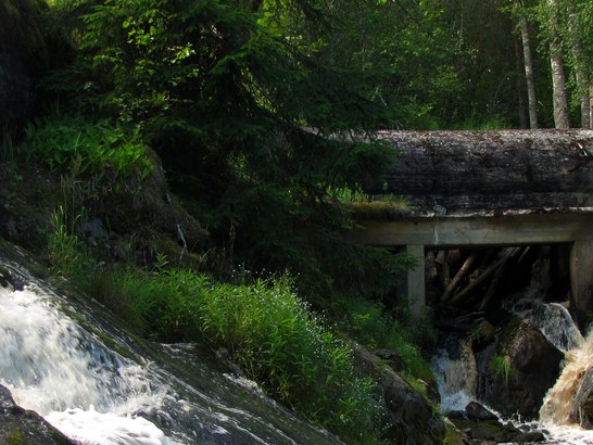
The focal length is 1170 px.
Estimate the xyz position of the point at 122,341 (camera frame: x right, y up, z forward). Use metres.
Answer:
(-1.14, -0.78, 7.62)

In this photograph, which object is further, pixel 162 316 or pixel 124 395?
pixel 162 316

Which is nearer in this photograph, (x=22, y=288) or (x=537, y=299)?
(x=22, y=288)

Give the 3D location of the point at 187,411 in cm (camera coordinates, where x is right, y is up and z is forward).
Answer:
(-63, -110, 672)

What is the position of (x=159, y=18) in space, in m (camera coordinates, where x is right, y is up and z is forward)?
(-1.36, 2.00, 11.86)

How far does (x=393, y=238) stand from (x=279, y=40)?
7537 mm

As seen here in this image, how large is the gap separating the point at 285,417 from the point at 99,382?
5.28 ft

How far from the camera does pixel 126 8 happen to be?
1187cm

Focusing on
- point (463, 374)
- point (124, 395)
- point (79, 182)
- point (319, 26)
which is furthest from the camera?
point (463, 374)

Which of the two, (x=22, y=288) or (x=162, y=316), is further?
(x=162, y=316)

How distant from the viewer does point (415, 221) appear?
19.9 m

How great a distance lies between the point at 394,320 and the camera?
60.2 ft

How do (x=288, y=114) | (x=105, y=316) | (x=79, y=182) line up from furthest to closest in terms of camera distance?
(x=288, y=114), (x=79, y=182), (x=105, y=316)

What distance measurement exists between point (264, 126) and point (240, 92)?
1.41 feet

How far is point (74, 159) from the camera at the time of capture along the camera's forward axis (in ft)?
35.7

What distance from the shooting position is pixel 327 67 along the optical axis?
1348cm

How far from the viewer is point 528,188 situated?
2023 cm

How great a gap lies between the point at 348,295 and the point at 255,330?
21.0 ft

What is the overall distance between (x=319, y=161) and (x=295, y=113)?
610 mm

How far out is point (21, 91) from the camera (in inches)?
457

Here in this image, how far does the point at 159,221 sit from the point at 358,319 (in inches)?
163

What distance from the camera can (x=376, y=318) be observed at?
16.5 meters

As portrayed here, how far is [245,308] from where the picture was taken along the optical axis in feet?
30.9
